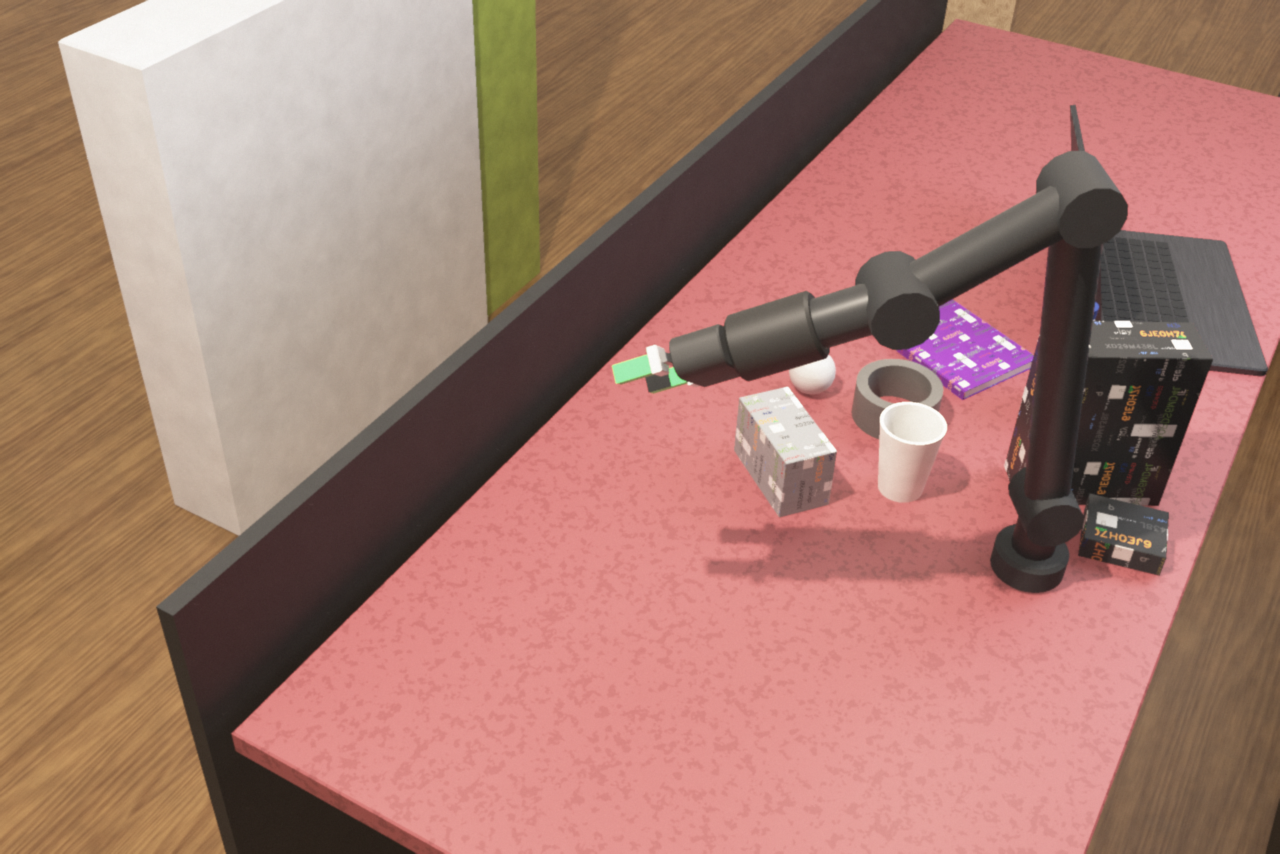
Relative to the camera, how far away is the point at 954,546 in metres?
1.500

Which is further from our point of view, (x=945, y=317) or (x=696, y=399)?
(x=945, y=317)

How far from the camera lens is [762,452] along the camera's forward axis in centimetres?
153.0

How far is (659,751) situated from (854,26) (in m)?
1.345

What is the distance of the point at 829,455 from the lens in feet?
4.897

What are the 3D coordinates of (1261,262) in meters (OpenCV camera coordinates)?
(0.888, -0.235, 1.966)

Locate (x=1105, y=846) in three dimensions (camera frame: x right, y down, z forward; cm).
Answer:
(75.7, 68.2, 223.8)

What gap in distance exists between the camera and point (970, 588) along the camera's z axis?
57.18 inches

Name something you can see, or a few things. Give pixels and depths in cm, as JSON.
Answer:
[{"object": "ball", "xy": [814, 376], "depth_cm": 166.0}, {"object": "book", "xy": [969, 353], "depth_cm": 175.1}]

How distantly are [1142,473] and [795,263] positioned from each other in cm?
59.3

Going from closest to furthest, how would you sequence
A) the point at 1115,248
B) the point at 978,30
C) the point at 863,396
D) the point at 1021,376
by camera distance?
the point at 863,396, the point at 1021,376, the point at 1115,248, the point at 978,30

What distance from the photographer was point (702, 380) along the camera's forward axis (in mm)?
1232

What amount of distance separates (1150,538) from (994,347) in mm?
372

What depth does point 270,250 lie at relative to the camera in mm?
2492

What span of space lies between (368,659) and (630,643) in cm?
25.9

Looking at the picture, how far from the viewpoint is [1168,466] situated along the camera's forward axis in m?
1.522

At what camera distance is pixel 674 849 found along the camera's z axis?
119.9 cm

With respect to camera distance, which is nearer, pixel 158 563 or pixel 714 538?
pixel 714 538
